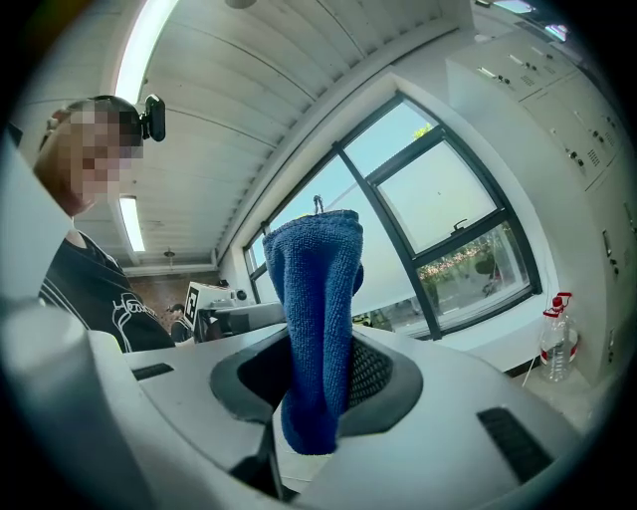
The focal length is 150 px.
**Question:** distance from the surface at (276, 244) to the blue terry cloth at (317, 319)?
(A) 1.0 inches (B) 0.4 inches (C) 4.4 inches (D) 2.1 inches
**Answer:** (D)

**Question:** Please compare the surface at (198, 234) and the surface at (188, 221) and say which is nearer to the camera.
(A) the surface at (198, 234) (B) the surface at (188, 221)
**Answer:** (B)

**Question:** Which one is more distant from the lens: the blue terry cloth at (317, 319) or the surface at (237, 123)?
(A) the surface at (237, 123) (B) the blue terry cloth at (317, 319)
**Answer:** (A)

**Question:** So how far away from us is the surface at (430, 229) in this picture?
(A) 22.6 inches (B) 153.2 inches (C) 81.0 inches (D) 42.8 inches
**Answer:** (D)

